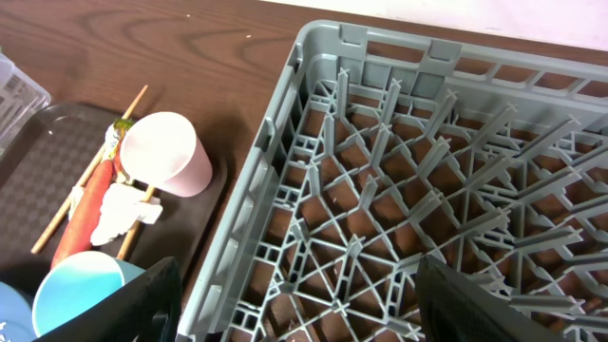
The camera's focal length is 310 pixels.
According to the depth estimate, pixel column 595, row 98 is 0.309 meters from the camera.
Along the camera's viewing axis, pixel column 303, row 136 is 0.371 meters out.
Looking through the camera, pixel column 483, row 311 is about 0.067 meters away.
